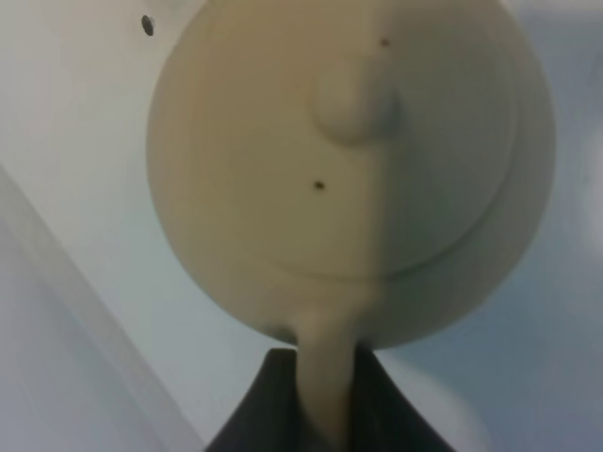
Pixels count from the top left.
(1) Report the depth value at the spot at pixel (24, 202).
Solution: Approx. 37.8 cm.
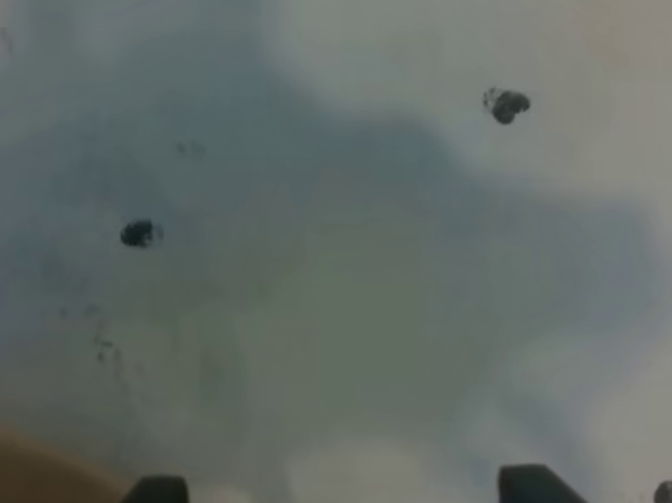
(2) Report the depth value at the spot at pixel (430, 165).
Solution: Approx. 19.3 cm.
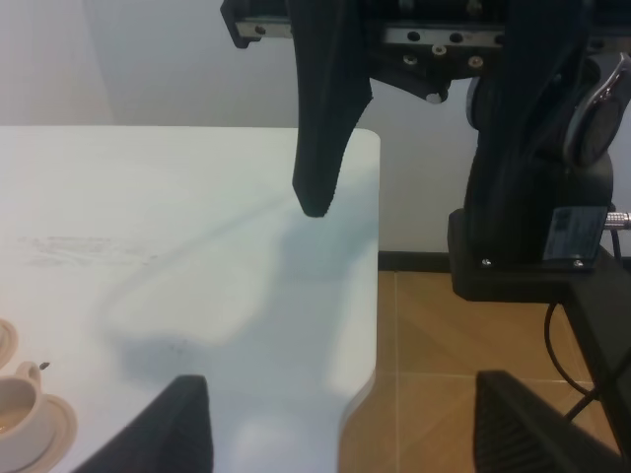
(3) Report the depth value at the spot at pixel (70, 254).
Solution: Approx. 52.4 cm.
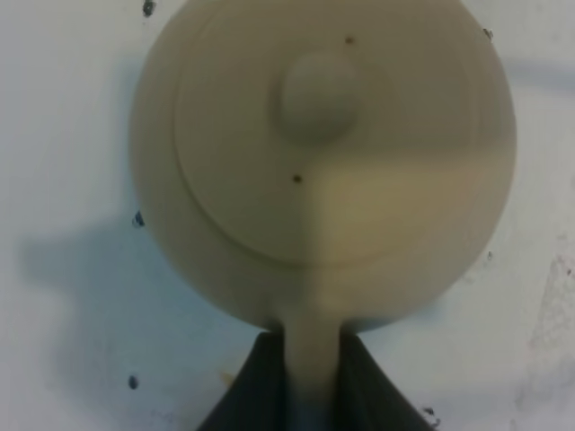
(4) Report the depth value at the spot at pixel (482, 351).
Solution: Approx. 22.7 cm.
